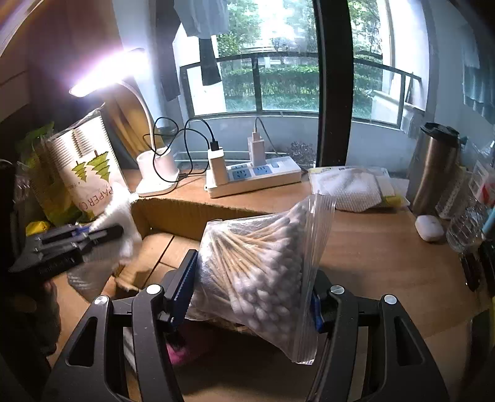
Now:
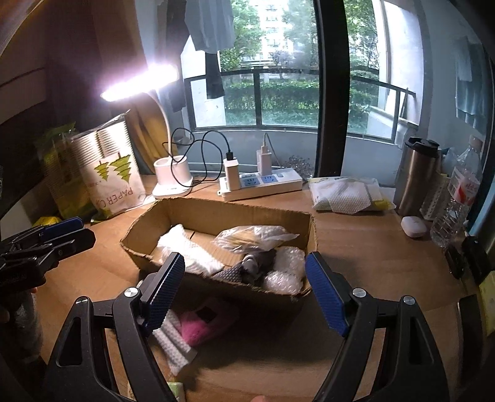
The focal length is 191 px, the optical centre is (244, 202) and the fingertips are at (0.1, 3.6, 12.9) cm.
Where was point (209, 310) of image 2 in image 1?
[179, 336]
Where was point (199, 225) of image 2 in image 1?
[178, 228]
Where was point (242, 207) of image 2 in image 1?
[222, 209]
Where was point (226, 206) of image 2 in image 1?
[204, 208]
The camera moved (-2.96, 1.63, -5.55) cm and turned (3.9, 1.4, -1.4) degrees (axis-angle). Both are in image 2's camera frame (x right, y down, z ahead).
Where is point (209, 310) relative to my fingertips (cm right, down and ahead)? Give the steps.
Match in image 1: (179, 336)
Lens distortion: too large to triangulate
Depth ≈ 18.8 cm
Right of the camera ≈ -4.0 cm
Down from the camera ≈ 12.2 cm
From the fingertips = (right, down, depth) - fingertips = (-4.0, 12.2, 18.8) - (0.1, 3.6, 12.9) = (-4.1, 8.6, 5.9) cm
Between the fingers? no
